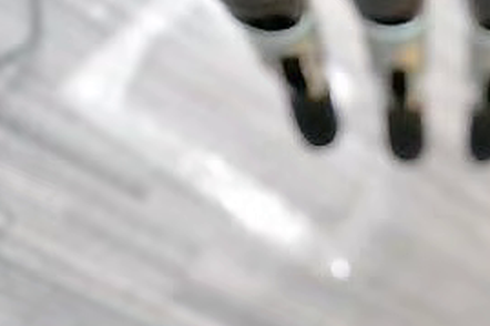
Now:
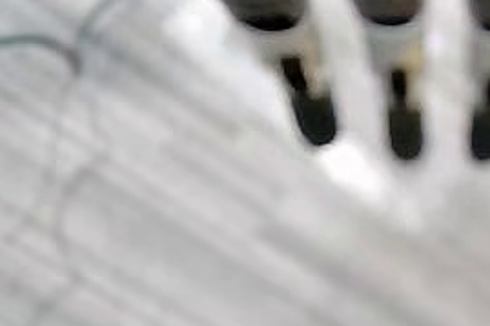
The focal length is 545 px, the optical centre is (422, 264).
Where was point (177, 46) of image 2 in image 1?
[76, 108]
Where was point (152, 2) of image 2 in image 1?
[46, 65]
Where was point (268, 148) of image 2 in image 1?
[179, 204]
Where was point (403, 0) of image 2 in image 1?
on the gripper
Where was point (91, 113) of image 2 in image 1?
out of view
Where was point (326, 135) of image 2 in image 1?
on the gripper
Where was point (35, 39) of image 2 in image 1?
out of view
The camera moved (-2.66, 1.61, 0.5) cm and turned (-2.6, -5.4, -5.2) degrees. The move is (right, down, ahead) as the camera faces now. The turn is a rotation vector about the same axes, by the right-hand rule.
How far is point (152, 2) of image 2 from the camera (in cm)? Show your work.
In image 1: (46, 65)
Lens distortion: small
Corrected for the turn = (46, 65) rotated by (2.6, 5.4, 5.2) degrees = (131, 19)
Disparity in x = 131 - 152 = -21 px
Pixels from centre = 131 - 422 = -291 px
Depth = (focal length * move right - pixels from centre * move ahead) / disparity = (545 * (-2.66) - (-291) * 0.5) / (-21) = (-1449.7 - (-145.5)) / (-21) = -1304.2 / (-21) = 62.1 cm
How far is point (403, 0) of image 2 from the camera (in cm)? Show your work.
In image 1: it moves with the camera, so can't triangulate
Depth: about 11.8 cm
